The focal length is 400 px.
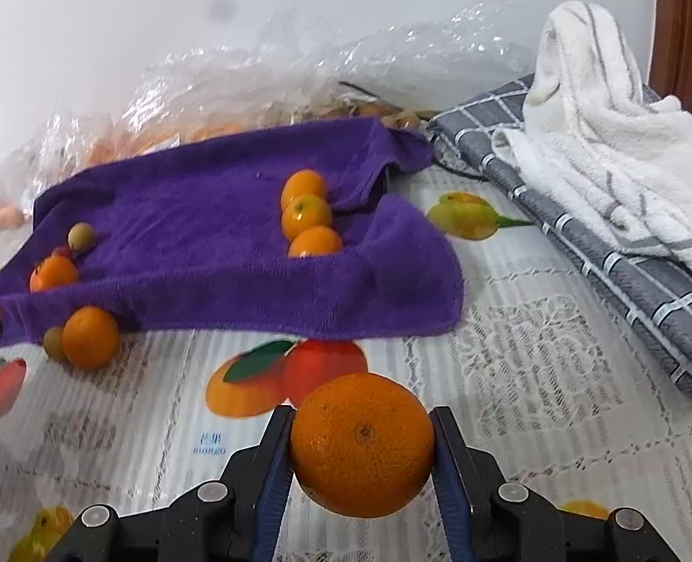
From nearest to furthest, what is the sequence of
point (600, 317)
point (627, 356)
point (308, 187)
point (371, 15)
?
point (627, 356) < point (600, 317) < point (308, 187) < point (371, 15)

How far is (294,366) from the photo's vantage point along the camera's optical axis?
7.68 inches

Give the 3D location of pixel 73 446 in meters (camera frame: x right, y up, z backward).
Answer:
(-0.153, -0.088, -0.169)

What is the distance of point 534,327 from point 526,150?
0.425 feet

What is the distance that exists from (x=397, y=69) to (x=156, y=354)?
1.000ft

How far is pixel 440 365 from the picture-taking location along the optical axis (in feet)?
0.605

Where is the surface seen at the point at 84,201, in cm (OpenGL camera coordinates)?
(-27.5, 8.9, -34.8)

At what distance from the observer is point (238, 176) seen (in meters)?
0.358

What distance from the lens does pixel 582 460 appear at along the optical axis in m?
0.135

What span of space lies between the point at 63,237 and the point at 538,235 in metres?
0.409

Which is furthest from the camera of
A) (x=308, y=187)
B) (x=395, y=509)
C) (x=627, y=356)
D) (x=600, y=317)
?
(x=308, y=187)

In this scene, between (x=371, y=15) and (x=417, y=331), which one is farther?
(x=371, y=15)

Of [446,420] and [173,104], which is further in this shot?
[173,104]

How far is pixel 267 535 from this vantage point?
0.223ft

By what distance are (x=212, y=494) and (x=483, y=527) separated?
0.055m

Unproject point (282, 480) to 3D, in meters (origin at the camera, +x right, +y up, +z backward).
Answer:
(-0.016, -0.048, -0.088)

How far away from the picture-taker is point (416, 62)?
1.059 ft

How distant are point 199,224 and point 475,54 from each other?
28.6cm

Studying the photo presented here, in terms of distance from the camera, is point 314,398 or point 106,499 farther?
point 106,499

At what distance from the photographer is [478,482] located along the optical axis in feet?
0.243

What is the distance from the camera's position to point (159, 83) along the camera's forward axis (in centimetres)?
38.5

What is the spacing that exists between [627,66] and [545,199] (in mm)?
123

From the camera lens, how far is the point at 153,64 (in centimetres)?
41.5
